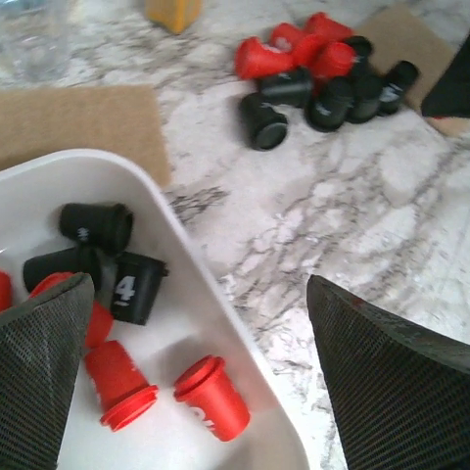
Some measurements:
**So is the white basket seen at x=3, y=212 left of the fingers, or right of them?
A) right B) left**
B) left

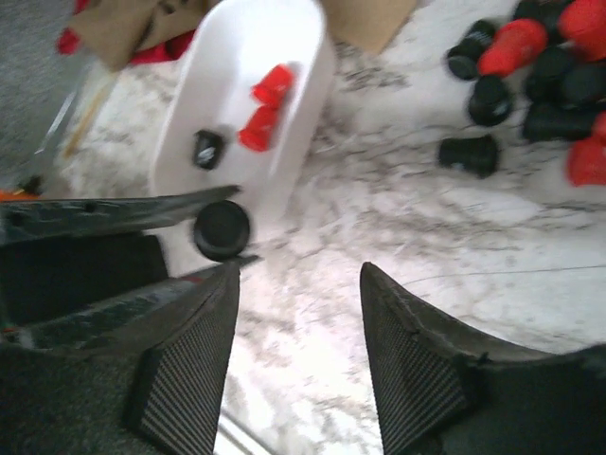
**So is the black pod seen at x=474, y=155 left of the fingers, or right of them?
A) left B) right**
B) right

